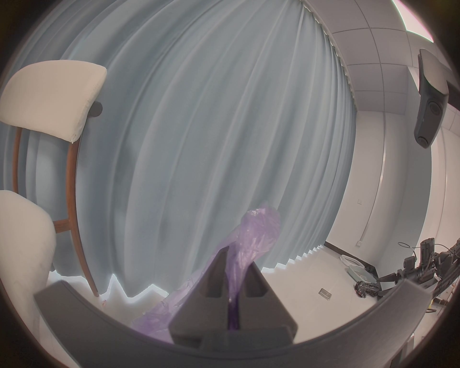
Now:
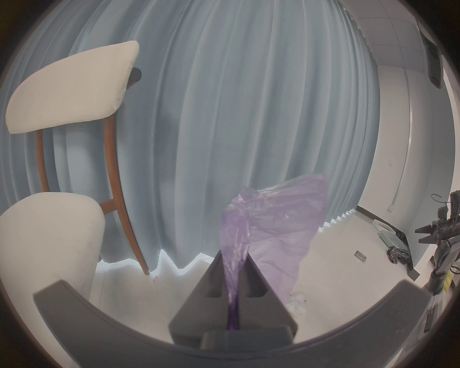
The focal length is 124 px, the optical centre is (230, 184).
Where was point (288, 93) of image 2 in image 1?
[256, 138]
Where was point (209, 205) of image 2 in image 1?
[162, 240]
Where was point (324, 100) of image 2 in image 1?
[293, 147]
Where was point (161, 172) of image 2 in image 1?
[117, 200]
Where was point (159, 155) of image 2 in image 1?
[118, 184]
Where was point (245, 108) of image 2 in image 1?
[207, 151]
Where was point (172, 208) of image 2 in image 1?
[123, 239]
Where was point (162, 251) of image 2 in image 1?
[113, 275]
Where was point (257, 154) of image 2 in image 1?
[218, 195]
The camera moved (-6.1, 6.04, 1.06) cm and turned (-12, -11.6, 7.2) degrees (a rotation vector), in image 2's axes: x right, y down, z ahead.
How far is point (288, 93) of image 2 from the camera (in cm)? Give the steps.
Same point in image 1: (256, 138)
Lens distortion: too large to triangulate
Estimated depth ~ 37.5 cm
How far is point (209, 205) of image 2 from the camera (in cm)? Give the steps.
Same point in image 1: (162, 240)
Lens distortion: too large to triangulate
Estimated depth ~ 48.7 cm
